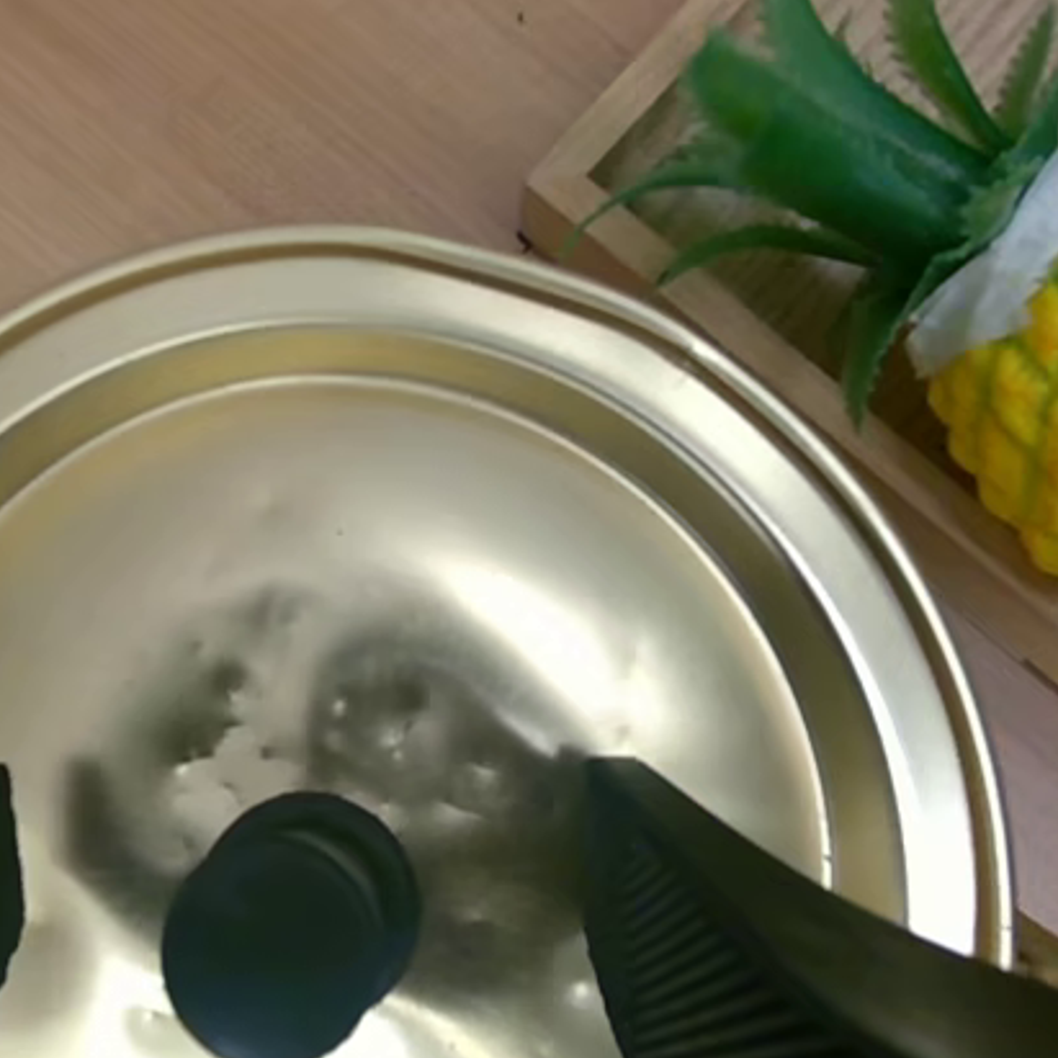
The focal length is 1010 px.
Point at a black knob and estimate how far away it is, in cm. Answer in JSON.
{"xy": [292, 928], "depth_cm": 10.1}
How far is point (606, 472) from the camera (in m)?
0.13
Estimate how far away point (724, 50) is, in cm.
13.2
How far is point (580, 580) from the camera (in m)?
0.13
